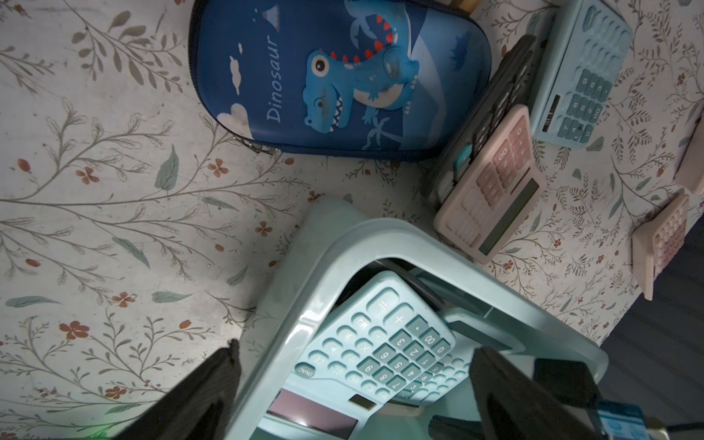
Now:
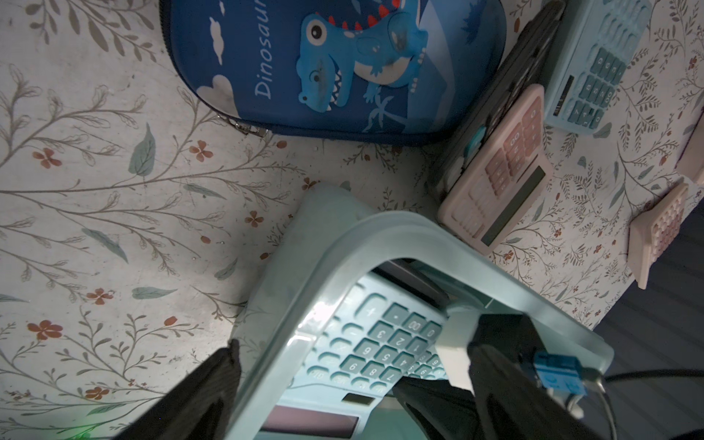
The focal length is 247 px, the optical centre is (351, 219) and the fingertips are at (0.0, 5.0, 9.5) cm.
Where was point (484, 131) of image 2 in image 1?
[471, 148]
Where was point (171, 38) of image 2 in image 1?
[196, 73]
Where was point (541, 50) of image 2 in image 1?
[519, 76]
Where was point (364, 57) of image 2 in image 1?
[362, 85]
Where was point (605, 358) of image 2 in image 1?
[601, 364]
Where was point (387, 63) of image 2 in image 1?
[383, 90]
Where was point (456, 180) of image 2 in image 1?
[449, 192]
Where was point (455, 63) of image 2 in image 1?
[445, 87]
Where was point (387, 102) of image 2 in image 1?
[383, 123]
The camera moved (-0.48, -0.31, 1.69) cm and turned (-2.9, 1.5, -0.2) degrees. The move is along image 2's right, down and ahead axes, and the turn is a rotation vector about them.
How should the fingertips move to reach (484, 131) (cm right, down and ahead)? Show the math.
In image 1: (471, 148)
Lens distortion: small
Corrected for the turn = (471, 148) rotated by (2.9, -1.5, 0.2) degrees = (465, 136)
Disparity in x = 465 − 484 = -19 px
Pixels from centre = 465 − 351 = 114 px
Depth = (focal length × move right − pixels from centre × move ahead) ÷ disparity = (247 × (-0.48) − 114 × 1.69) ÷ (-19) = (-118.56 − 192.66) ÷ (-19) = -311.22 ÷ (-19) = 16.4 cm
Right of the camera ≈ 8.9 cm
Down from the camera ≈ -5.5 cm
From the fingertips = (right, down, depth) − fingertips = (8.9, -5.5, 16.4) − (0.0, 5.0, 9.5) = (8.9, -10.5, 6.9) cm
Between the fingers? no
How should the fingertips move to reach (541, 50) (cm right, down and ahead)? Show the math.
In image 1: (519, 76)
Lens distortion: small
Corrected for the turn = (519, 76) rotated by (2.9, -1.5, 0.2) degrees = (515, 62)
Disparity in x = 515 − 541 = -26 px
Pixels from centre = 515 − 351 = 164 px
Depth = (focal length × move right − pixels from centre × move ahead) ÷ disparity = (247 × (-0.48) − 164 × 1.69) ÷ (-26) = (-118.56 − 277.16) ÷ (-26) = -395.72 ÷ (-26) = 15.2 cm
Right of the camera ≈ 11.7 cm
Down from the camera ≈ -9.8 cm
From the fingertips = (right, down, depth) − fingertips = (11.7, -9.8, 15.2) − (0.0, 5.0, 9.5) = (11.7, -14.8, 5.7) cm
Between the fingers? no
